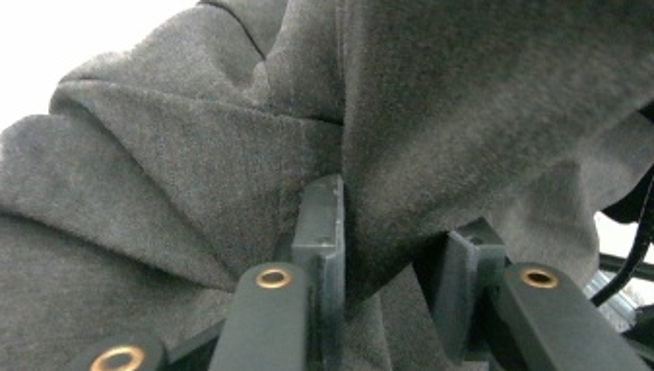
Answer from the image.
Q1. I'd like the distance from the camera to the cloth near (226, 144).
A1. About 121 millimeters

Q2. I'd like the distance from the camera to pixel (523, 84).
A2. About 70 millimeters

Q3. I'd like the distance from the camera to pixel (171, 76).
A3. About 133 millimeters

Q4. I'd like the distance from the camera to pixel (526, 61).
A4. About 69 millimeters

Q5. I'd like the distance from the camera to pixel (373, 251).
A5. About 98 millimeters

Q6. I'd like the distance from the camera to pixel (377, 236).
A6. About 96 millimeters

